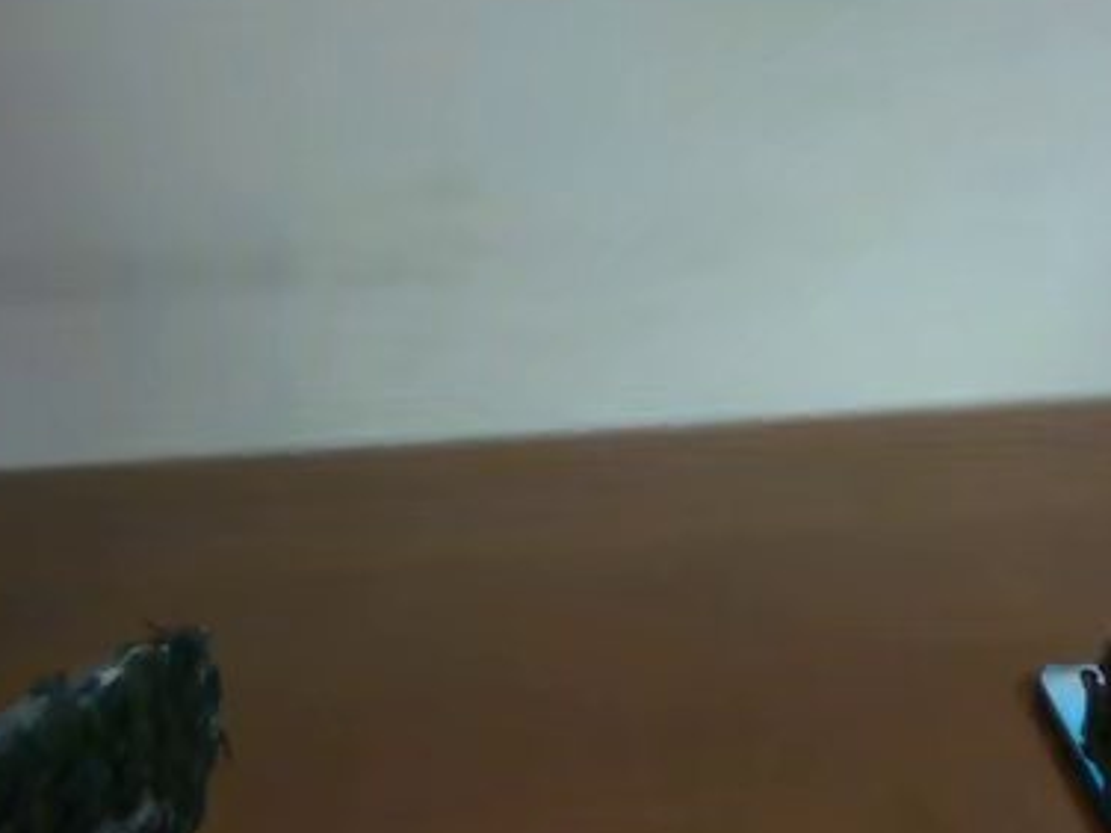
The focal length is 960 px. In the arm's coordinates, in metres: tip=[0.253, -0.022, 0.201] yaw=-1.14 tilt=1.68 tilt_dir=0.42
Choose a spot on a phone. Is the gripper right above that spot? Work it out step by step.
Phone: at (1068, 701)
Spot straight below the gripper: below the picture
Gap right in the picture: about 0.155 m
Gap up in the picture: about 0.238 m
Picture right, in the arm's axes = (cos(yaw), sin(yaw)) = (cos(-1.14), sin(-1.14)) = (0.418, -0.909)
Picture up, in the arm's axes = (-sin(yaw), cos(yaw)) = (0.909, 0.418)
Move = gap right * picture right + gap up * picture up = 0.155 * (0.418, -0.909) + 0.238 * (0.909, 0.418) = (0.281, -0.041) m
Goal = tip + move = (0.253, -0.022) + (0.281, -0.041) = (0.534, -0.063) m
Distance to move = sqrt(0.281^2 + (-0.041)^2) = 0.284 m
Lined up (within 0.02 m)? 0.284 >= 0.02, so no
